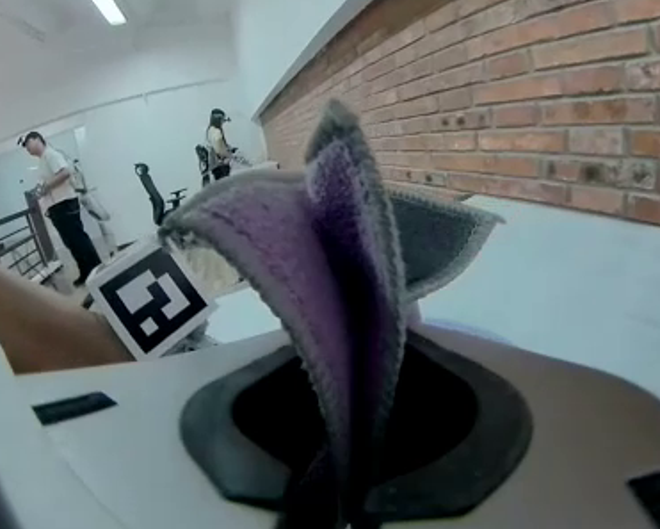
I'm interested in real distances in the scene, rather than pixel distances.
How far off is pixel (x=235, y=105) from pixel (x=184, y=91)? Tell me briefly.
From pixel (x=184, y=91) to pixel (x=235, y=105) it is 0.68 meters.
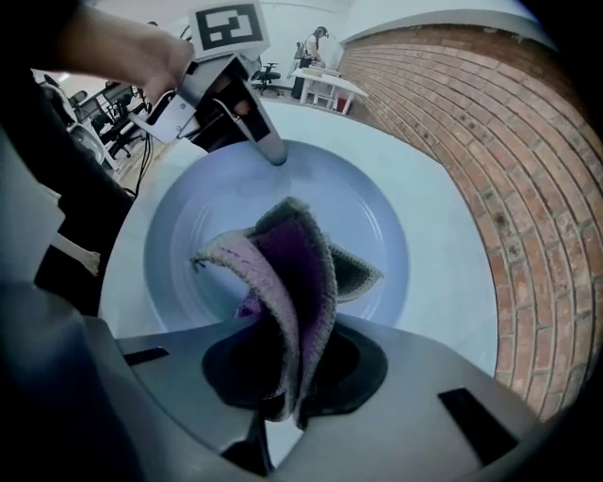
How far off is pixel (x=317, y=347) from the plate located at (x=377, y=235)? Use a full sentence.
From the plate located at (x=377, y=235) to pixel (x=317, y=347) it is 0.14 meters.
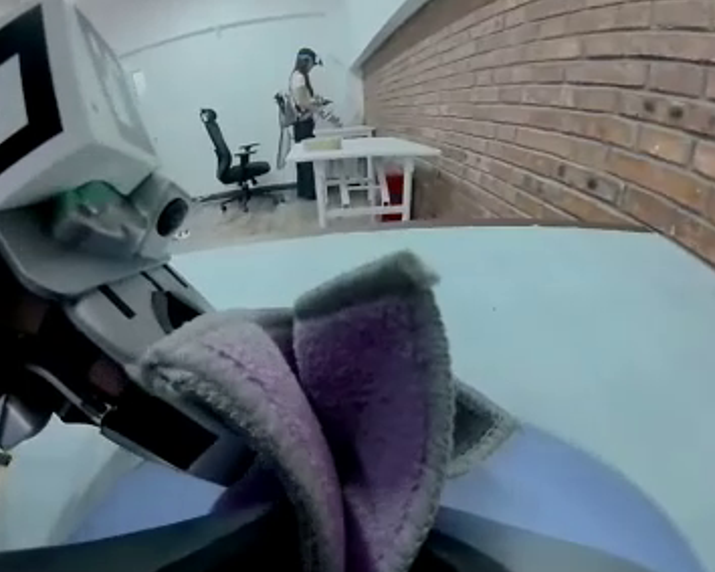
How far off is pixel (x=528, y=104) from pixel (x=106, y=150)? Tell me briefly.
From pixel (x=106, y=150) to pixel (x=528, y=104) it is 0.97 meters.
